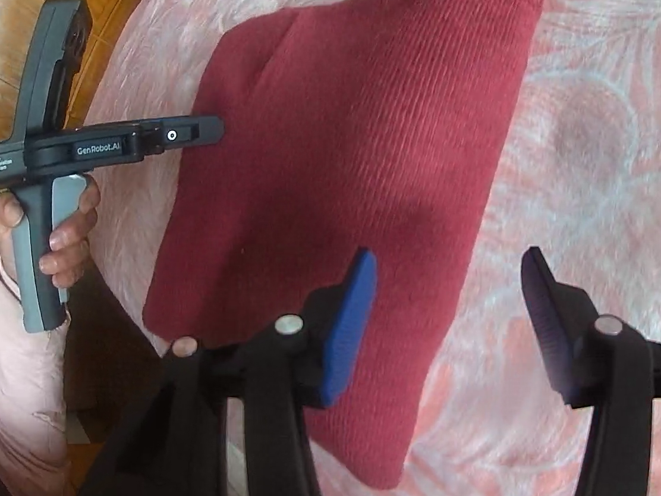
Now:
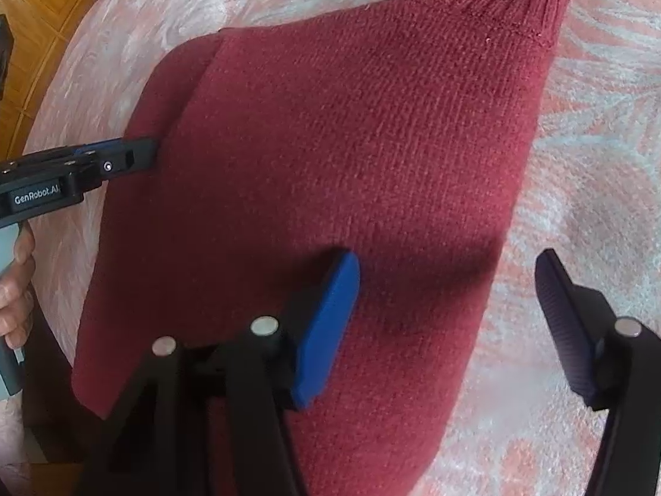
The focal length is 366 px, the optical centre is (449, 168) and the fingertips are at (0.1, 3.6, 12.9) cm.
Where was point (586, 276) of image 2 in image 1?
[569, 177]
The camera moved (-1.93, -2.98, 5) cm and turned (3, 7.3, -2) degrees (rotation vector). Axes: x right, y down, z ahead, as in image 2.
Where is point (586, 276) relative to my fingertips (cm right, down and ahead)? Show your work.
In image 1: (569, 177)
Lens distortion: too large to triangulate
Depth ≈ 14.1 cm
Right of the camera ≈ 5.8 cm
Down from the camera ≈ 4.5 cm
From the fingertips = (right, down, depth) − fingertips = (5.8, 4.5, 14.1) − (0.1, 3.6, 12.9) = (5.7, 0.9, 1.2) cm
If I closed now, would that point be between the fingertips? no
